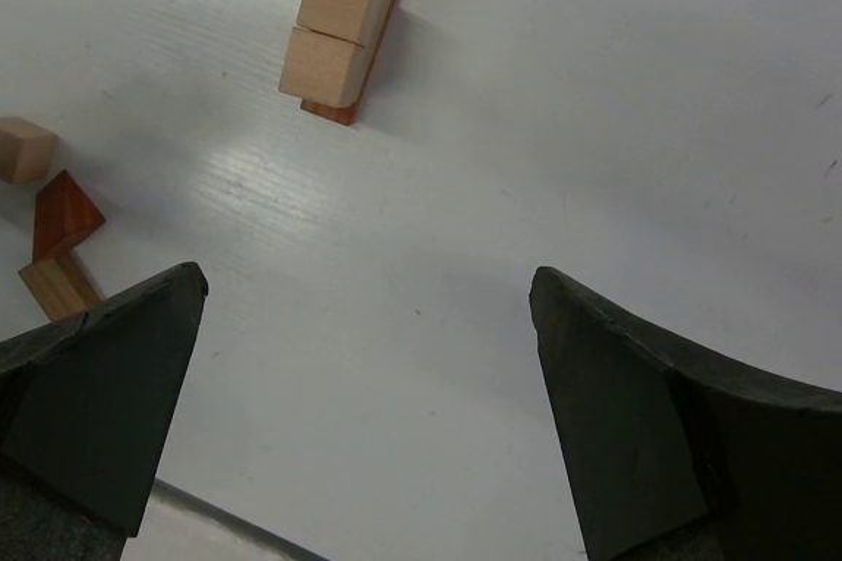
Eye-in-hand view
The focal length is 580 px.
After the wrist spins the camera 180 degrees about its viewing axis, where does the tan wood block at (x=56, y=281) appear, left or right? right
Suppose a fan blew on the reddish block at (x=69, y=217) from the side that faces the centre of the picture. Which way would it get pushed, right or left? left
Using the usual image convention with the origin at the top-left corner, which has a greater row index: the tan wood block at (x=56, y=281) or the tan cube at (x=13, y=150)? the tan wood block
